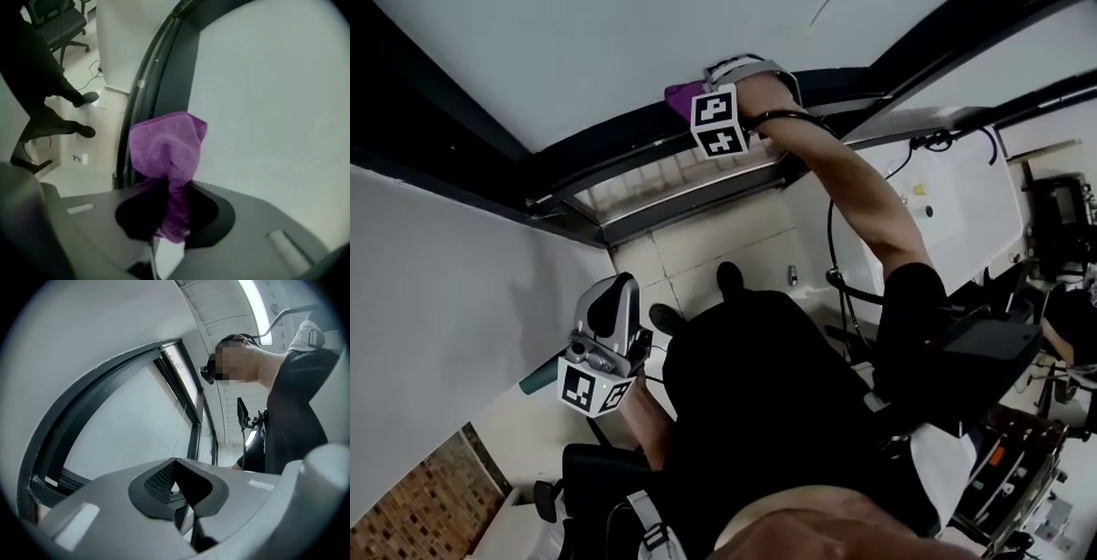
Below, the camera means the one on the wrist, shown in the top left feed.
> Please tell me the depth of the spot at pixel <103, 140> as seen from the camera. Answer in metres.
0.852 m
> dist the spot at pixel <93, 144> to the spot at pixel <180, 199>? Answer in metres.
1.163 m
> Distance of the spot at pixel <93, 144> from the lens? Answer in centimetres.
81.5 cm
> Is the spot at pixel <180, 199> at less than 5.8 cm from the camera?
nope
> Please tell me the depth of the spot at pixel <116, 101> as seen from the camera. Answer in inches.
32.1 in
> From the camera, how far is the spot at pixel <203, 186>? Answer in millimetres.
82 mm
